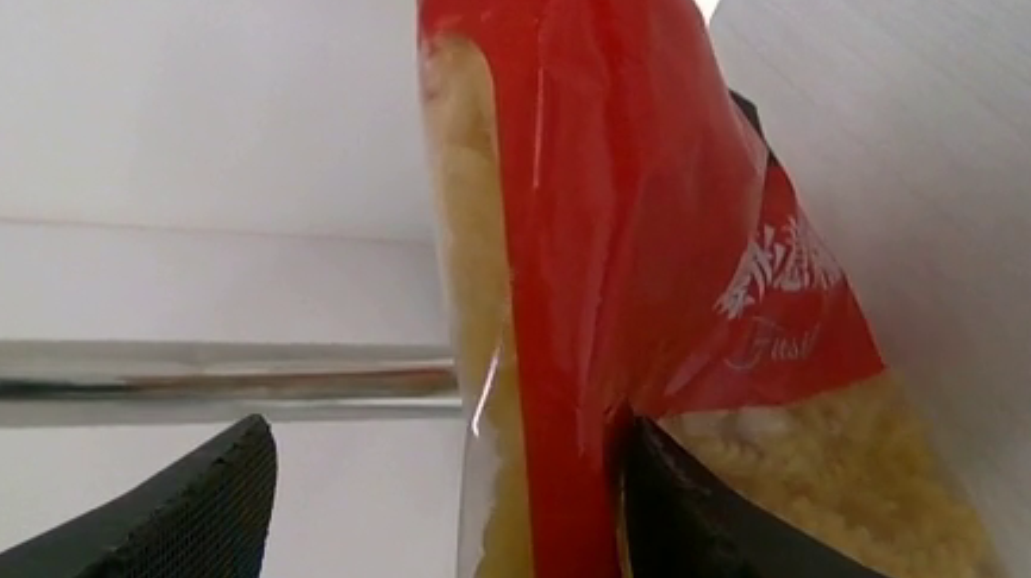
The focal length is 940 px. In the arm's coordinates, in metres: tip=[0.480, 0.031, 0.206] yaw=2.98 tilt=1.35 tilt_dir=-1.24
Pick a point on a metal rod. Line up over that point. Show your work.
Metal rod: at (75, 377)
Where the gripper would land: (819, 442)
Error right in the picture ≈ -0.136 m
Error up in the picture ≈ 0.018 m
Picture right, in the arm's axes = (cos(yaw), sin(yaw)) = (cos(2.98), sin(2.98)) = (-0.987, 0.161)
Picture up, in the arm's axes = (-sin(yaw), cos(yaw)) = (-0.161, -0.987)
Move = error right × picture right + error up × picture up = -0.136 × (-0.987, 0.161) + 0.018 × (-0.161, -0.987) = (0.131, -0.040) m
New position = tip + move = (0.480, 0.031) + (0.131, -0.040) = (0.611, -0.009) m
Distance to move = √(0.131² + (-0.040)²) = 0.137 m
Already lined up (within 0.02 m)? 0.137 ≥ 0.02, so no
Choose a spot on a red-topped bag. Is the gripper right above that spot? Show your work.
Red-topped bag: at (553, 127)
Where the gripper would land: (819, 442)
Error right in the picture ≈ 0.044 m, ignoring height (the point only appears left of the landing spot because of the viewpoint)
Error up in the picture ≈ 0.035 m
Picture right, in the arm's axes = (cos(yaw), sin(yaw)) = (cos(2.98), sin(2.98)) = (-0.987, 0.161)
Picture up, in the arm's axes = (-sin(yaw), cos(yaw)) = (-0.161, -0.987)
Move = error right × picture right + error up × picture up = 0.044 × (-0.987, 0.161) + 0.035 × (-0.161, -0.987) = (-0.049, -0.027) m
New position = tip + move = (0.480, 0.031) + (-0.049, -0.027) = (0.431, 0.004) m
Distance to move = √((-0.049)² + (-0.027)²) = 0.056 m
Lined up (within 0.02 m)? 0.056 ≥ 0.02, so no
